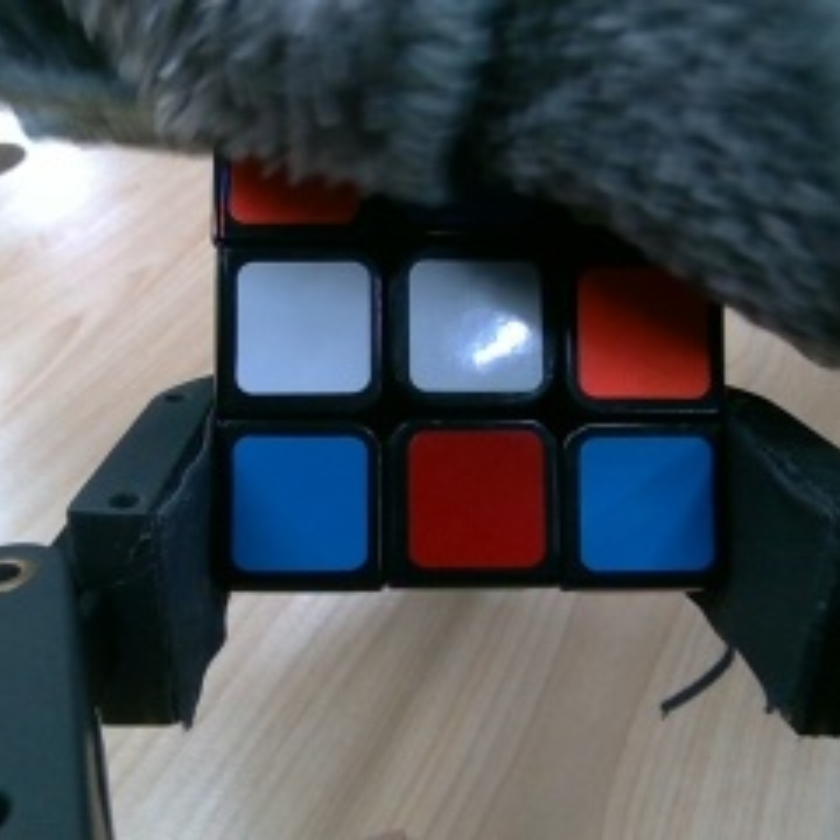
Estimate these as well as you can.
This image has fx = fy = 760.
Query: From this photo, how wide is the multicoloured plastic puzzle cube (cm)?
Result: Around 5.9 cm.
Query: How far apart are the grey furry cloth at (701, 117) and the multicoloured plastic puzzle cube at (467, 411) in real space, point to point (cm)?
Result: Around 4.0 cm.
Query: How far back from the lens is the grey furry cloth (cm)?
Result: Around 7.9 cm.
